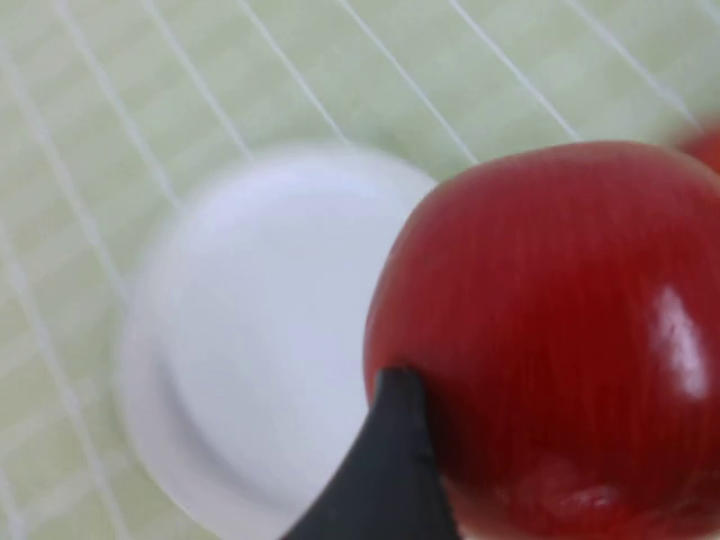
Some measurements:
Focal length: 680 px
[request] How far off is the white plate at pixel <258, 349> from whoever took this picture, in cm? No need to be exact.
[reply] 34 cm or so.
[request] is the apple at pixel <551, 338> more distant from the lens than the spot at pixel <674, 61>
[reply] no
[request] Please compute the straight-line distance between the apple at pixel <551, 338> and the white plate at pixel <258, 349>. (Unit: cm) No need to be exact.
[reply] Straight line: 25 cm.
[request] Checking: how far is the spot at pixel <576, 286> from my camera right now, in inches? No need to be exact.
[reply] 4 in or so.
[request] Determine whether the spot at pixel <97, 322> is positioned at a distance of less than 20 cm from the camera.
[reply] no
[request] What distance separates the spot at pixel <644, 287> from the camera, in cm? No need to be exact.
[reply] 10 cm, roughly.
